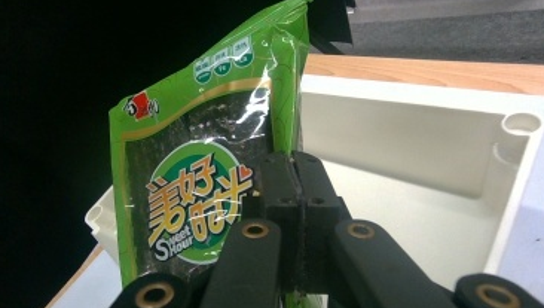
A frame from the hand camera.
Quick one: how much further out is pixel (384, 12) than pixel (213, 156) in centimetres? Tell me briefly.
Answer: The distance from the camera to pixel (384, 12) exceeds that to pixel (213, 156) by 147.1 centimetres.
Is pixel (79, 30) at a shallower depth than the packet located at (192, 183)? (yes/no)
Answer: No
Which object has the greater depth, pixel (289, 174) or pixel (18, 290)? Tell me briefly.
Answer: When pixel (289, 174) and pixel (18, 290) are compared by camera distance, the farther is pixel (18, 290).
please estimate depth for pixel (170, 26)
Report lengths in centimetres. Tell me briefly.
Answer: Measured from the camera, pixel (170, 26) is 108.3 centimetres away.
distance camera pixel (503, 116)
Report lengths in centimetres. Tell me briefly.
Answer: The distance between the lens and pixel (503, 116) is 18.7 centimetres.
